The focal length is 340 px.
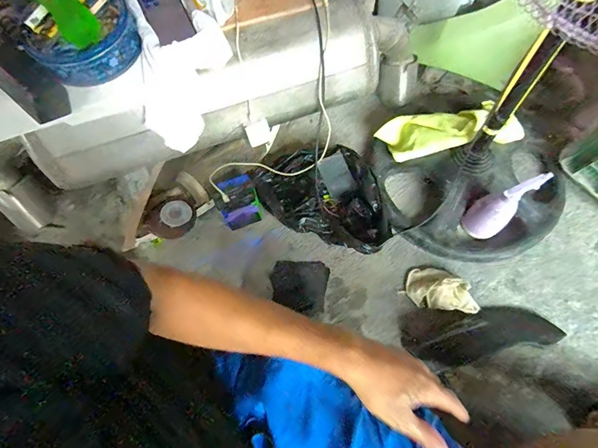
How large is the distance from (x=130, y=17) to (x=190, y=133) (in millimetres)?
220

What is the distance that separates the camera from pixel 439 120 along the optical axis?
32.74 inches

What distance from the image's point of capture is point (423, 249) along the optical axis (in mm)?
813

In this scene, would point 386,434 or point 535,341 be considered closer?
point 386,434

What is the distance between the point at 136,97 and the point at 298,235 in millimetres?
449

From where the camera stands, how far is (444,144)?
826 mm

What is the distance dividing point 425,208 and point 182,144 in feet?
1.921

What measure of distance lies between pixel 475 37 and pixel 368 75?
35.2cm

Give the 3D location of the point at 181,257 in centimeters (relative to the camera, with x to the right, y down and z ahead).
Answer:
(-29.5, 8.4, 86.0)

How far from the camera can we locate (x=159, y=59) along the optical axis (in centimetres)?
61.1

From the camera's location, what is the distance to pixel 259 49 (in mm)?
678

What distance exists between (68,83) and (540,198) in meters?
1.005

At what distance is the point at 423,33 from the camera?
91.6 cm

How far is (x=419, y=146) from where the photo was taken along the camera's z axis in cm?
84.8

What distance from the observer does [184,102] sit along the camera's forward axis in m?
0.671

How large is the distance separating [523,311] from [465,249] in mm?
180

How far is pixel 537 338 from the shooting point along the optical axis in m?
0.728

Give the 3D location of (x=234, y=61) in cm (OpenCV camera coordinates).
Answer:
(-12.6, -31.8, 67.0)

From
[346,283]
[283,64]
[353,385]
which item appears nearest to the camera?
[353,385]

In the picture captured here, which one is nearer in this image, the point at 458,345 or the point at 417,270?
the point at 458,345

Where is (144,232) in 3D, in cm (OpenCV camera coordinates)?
(-36.0, 2.0, 79.3)

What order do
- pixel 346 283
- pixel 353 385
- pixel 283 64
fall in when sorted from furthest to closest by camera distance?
pixel 346 283 > pixel 283 64 > pixel 353 385

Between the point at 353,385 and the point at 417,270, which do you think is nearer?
the point at 353,385
